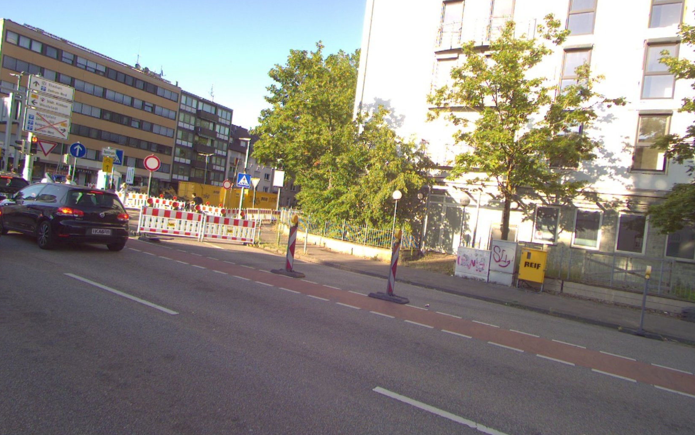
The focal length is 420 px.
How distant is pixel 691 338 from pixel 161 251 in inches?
524

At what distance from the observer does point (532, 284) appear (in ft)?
43.6

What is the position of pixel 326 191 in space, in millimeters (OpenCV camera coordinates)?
(-1083, -1273, 21535)

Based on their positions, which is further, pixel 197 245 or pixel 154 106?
pixel 154 106

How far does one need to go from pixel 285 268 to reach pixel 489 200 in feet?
36.9

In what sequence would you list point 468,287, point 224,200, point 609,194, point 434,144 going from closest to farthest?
point 468,287, point 609,194, point 434,144, point 224,200

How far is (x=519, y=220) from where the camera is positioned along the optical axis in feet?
60.9

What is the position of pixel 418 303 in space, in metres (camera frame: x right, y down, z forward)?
(1.56, 1.80, 9.09)

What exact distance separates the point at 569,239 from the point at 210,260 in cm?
1450

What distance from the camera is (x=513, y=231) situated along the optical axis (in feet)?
54.3

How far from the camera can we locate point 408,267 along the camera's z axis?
15.5m

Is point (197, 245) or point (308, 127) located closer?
point (197, 245)

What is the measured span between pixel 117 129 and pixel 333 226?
54.9m

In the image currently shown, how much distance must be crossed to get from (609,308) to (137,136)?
219 feet

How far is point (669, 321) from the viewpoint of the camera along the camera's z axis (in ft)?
34.5

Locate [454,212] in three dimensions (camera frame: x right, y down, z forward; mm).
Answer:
(5197, -231, 20089)

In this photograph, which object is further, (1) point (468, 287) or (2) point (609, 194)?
(2) point (609, 194)

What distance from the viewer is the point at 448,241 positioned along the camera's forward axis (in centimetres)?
2020

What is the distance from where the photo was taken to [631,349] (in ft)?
23.7

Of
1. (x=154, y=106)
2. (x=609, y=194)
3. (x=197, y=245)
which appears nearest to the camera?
(x=197, y=245)

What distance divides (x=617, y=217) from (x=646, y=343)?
402 inches

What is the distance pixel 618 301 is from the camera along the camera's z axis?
1200cm

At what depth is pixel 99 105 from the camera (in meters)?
58.7
